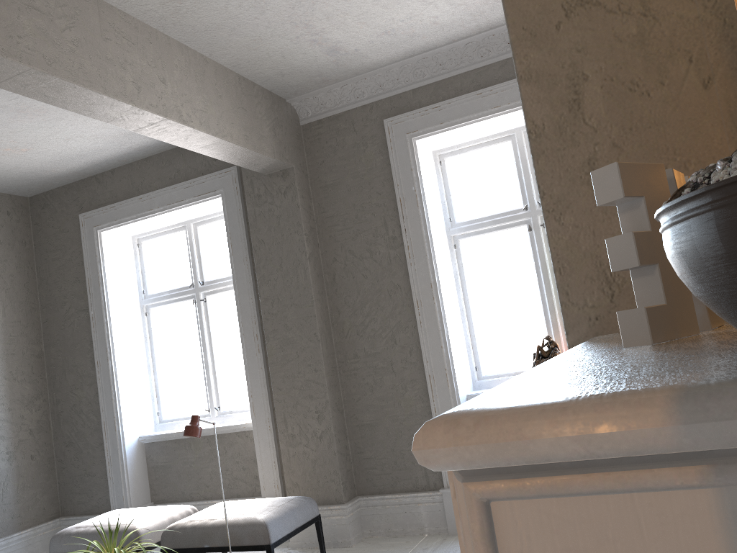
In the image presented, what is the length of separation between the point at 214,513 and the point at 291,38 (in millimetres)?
3011

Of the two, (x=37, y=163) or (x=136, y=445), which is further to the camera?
(x=136, y=445)

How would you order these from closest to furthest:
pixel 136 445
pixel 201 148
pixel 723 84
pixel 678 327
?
pixel 678 327 < pixel 723 84 < pixel 201 148 < pixel 136 445

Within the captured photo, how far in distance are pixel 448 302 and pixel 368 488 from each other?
148cm

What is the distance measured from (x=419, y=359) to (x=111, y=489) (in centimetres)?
310

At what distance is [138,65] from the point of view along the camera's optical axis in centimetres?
341

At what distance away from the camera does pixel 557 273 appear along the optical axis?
0.88 m

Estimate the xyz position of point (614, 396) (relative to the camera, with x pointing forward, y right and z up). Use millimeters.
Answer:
(224, 77, -42)

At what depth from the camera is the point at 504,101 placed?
435 cm

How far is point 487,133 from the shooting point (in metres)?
4.73

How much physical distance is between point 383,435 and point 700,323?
4.24 m

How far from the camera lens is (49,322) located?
5.97 meters

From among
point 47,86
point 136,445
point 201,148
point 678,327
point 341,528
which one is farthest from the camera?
point 136,445

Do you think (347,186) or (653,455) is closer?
(653,455)

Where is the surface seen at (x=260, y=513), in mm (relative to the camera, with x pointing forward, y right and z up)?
(3849, -820, -1432)

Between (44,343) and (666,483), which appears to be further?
(44,343)

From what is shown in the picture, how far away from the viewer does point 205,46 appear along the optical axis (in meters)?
3.88

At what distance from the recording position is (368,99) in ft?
15.6

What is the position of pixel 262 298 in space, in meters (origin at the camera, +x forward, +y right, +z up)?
(4.83, -1.01, -0.17)

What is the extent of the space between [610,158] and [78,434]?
6.06m

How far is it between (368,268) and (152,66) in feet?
6.53

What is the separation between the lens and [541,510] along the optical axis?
243 mm

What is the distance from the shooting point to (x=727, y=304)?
0.31m
